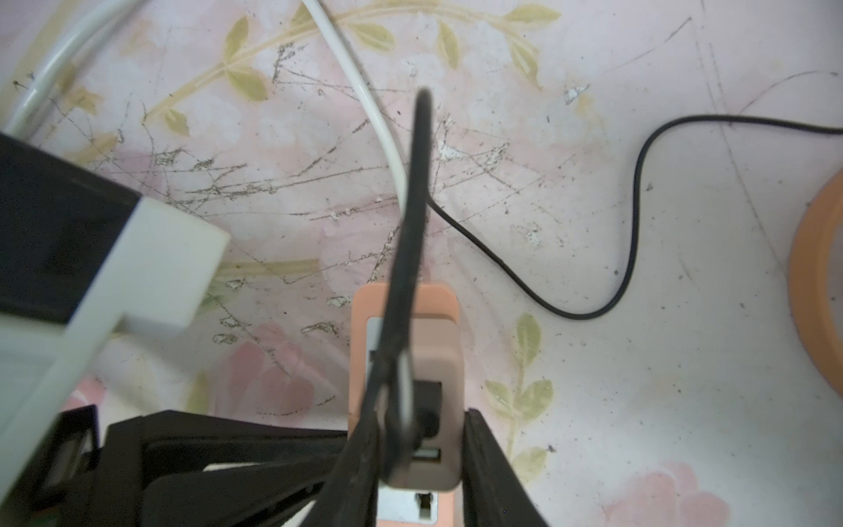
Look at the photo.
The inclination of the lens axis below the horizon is 86 degrees.
